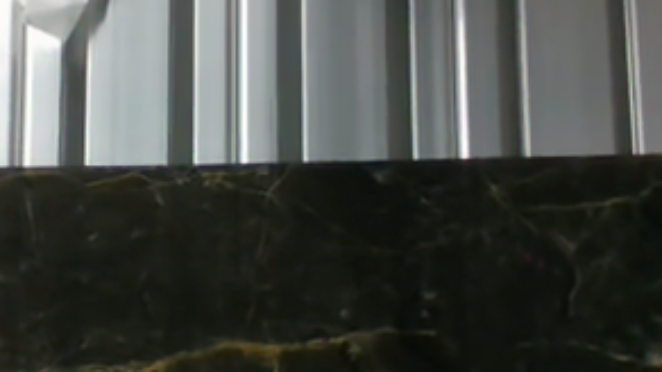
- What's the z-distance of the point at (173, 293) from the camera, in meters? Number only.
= 0.360
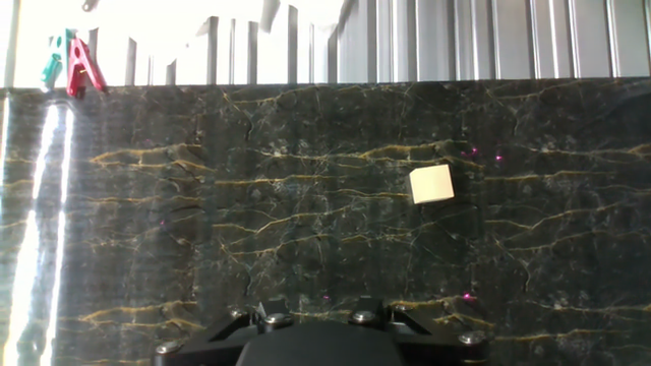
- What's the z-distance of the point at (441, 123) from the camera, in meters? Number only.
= 0.450
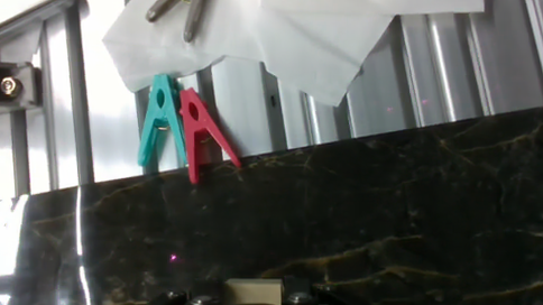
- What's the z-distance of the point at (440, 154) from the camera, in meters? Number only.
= 0.297
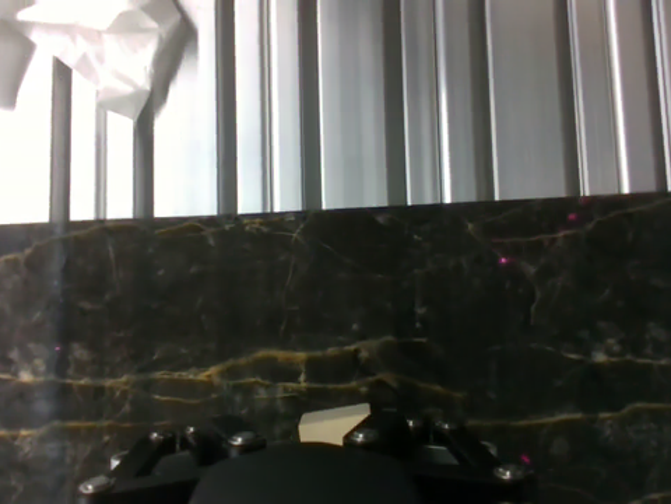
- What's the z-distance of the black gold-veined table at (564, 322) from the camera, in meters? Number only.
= 0.286
